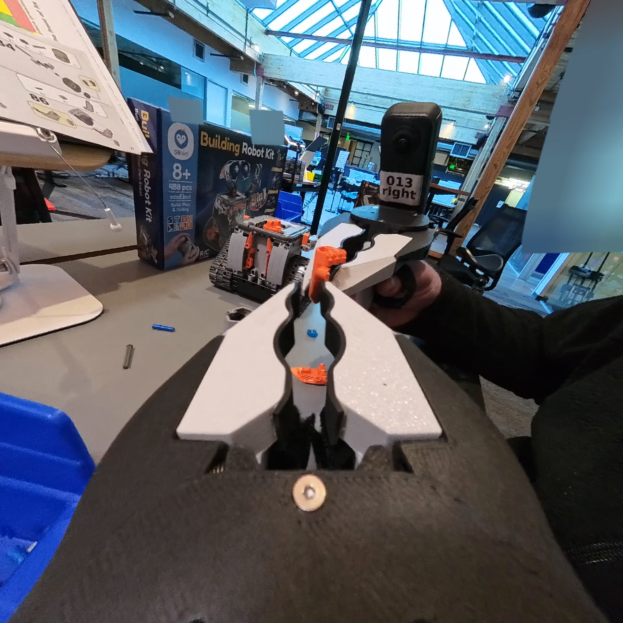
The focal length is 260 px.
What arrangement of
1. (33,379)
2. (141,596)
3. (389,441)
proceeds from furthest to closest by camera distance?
(33,379), (389,441), (141,596)

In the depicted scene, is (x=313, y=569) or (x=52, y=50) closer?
(x=313, y=569)

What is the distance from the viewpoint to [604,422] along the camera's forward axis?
0.189 metres

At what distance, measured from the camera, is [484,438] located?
6.2 cm

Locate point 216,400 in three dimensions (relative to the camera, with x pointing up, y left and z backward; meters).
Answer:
(-0.024, 0.026, -0.071)

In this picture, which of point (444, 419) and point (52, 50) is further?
point (52, 50)

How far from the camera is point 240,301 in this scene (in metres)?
0.406

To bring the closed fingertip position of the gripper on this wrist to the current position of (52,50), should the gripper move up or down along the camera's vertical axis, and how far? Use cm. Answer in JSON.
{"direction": "up", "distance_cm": 26.0}

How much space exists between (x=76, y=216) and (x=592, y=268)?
19.255 feet

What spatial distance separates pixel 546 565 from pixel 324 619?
0.126 feet

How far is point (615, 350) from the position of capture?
0.768 ft

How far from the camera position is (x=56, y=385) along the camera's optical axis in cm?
22.3

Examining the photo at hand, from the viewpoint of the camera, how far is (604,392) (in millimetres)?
205

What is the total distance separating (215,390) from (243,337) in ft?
0.078

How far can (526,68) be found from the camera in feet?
14.411

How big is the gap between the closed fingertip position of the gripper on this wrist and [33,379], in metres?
0.259

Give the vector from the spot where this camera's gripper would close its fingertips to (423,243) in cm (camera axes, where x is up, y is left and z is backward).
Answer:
(3.7, -8.6, -4.9)

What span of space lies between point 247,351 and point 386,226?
0.602 ft

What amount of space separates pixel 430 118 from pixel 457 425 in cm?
22.1

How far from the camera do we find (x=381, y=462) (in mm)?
57

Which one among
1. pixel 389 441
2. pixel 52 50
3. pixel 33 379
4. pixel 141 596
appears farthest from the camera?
pixel 52 50

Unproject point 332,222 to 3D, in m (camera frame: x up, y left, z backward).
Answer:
(0.079, -0.018, -0.234)

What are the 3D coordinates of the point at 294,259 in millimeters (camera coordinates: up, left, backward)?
(80, 27, -402)

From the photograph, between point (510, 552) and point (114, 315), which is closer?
point (510, 552)

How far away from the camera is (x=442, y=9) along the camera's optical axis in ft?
14.685

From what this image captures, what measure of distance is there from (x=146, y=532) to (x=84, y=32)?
522 millimetres

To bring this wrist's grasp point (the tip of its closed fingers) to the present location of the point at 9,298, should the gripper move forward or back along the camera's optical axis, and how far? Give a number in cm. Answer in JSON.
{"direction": "forward", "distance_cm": 14.2}
